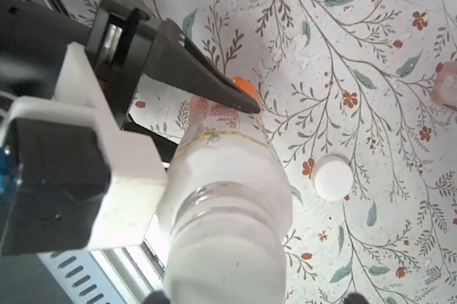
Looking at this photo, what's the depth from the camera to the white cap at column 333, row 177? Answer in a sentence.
I'd estimate 31.8 cm.

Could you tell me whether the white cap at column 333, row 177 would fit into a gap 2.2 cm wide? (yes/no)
No.

